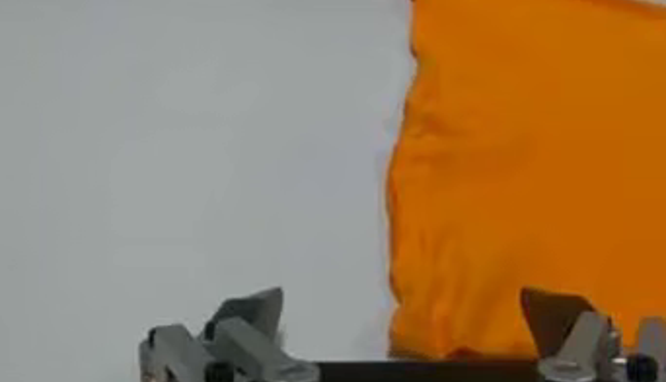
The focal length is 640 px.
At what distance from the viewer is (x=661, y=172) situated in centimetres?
34.6

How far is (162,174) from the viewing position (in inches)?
11.80

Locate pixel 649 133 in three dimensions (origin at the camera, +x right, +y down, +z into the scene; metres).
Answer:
(0.195, -0.035, 0.379)

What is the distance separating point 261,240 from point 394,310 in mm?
63

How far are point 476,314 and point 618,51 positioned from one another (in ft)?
1.055

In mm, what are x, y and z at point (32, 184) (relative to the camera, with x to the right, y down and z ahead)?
(-129, -3, 284)

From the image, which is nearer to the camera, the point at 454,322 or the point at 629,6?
the point at 454,322

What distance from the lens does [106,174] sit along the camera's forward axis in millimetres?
295

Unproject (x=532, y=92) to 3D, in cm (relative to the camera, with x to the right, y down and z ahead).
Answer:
(12.9, -6.3, 40.3)

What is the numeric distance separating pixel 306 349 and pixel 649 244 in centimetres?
17.4

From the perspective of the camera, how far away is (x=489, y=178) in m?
0.321

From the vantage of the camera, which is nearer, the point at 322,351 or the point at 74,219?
the point at 322,351

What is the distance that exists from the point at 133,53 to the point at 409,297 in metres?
0.235

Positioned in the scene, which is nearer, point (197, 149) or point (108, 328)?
point (108, 328)

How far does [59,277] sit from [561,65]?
351mm

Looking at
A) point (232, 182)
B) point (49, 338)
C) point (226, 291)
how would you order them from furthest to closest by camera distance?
point (232, 182) → point (226, 291) → point (49, 338)

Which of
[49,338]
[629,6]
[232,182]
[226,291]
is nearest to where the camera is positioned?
[49,338]

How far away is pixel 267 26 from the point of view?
43.9cm

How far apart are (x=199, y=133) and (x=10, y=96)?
9.9cm

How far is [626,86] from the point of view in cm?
43.0

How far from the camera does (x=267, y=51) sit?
1.342 feet

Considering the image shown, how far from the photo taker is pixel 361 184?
0.311m

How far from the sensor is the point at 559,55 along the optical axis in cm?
45.5
